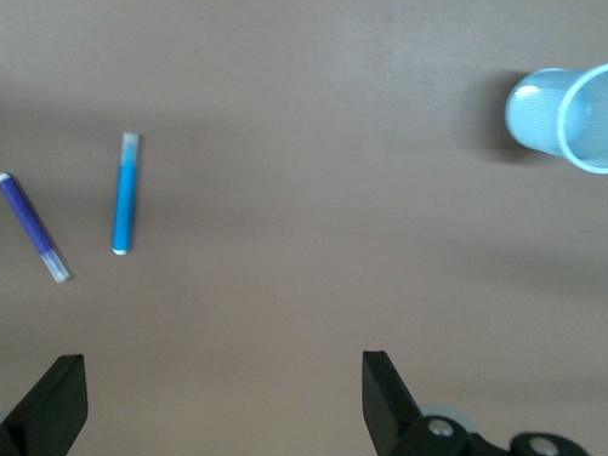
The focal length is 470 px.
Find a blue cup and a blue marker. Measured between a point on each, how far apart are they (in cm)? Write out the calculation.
Blue cup: at (577, 115), depth ≈ 46.2 cm
Blue marker: at (126, 178), depth ≈ 49.3 cm
Gap across the image ≈ 45.9 cm
Depth gap = 49.3 - 46.2 = 3.1 cm
Distance = √(gap across the image² + depth gap²) = √(45.9² + 3.1²) = 46.0 cm
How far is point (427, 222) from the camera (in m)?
0.498
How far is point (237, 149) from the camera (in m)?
0.490
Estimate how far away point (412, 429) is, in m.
0.105
